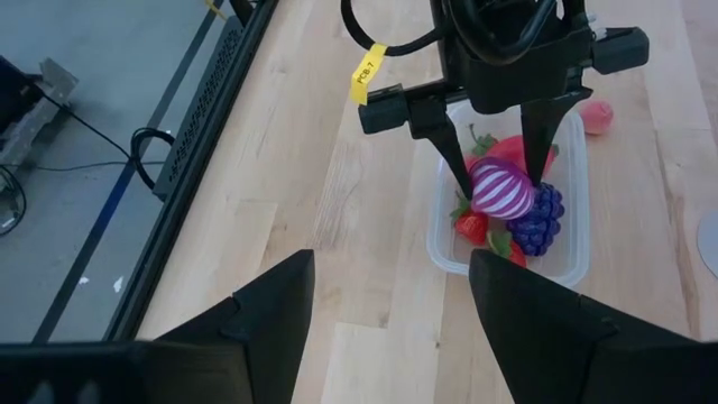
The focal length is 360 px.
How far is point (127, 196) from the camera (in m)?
1.586
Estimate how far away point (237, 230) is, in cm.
40.3
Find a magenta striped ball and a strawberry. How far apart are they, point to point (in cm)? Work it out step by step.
Magenta striped ball: pixel (502, 200), depth ≈ 27.0 cm
Strawberry: pixel (507, 246), depth ≈ 31.0 cm
Offset in the image plane ≈ 4.4 cm
Depth offset = 31.0 - 27.0 = 4.0 cm
Distance = √(offset in the image plane² + depth offset²) = √(4.4² + 4.0²) = 5.9 cm
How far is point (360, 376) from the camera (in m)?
0.314
